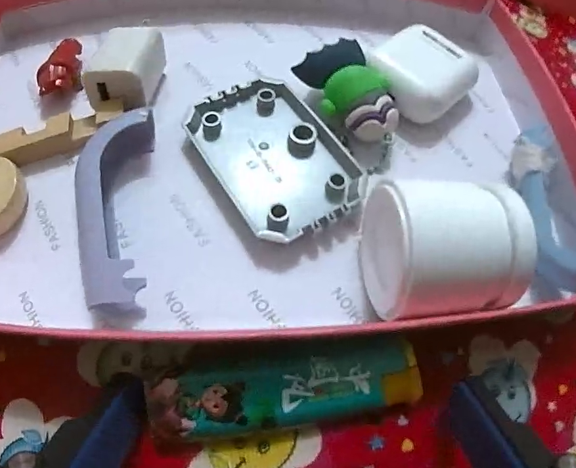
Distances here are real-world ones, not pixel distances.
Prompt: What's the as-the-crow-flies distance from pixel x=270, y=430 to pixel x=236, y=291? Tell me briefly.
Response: Somewhere around 4 centimetres.

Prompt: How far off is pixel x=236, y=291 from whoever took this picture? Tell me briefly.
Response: Estimated at 12 centimetres.

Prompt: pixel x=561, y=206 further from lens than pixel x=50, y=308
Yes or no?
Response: yes

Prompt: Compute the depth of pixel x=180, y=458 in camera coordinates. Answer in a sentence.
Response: The depth is 10 centimetres.

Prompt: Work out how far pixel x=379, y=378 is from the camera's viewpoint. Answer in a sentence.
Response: The camera is 11 centimetres from pixel x=379, y=378.

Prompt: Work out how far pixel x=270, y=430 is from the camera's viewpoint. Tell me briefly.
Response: Somewhere near 11 centimetres.

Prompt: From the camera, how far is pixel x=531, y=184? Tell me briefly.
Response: 14 centimetres, roughly.

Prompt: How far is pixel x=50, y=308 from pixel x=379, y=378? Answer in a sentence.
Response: It comes to 10 centimetres.

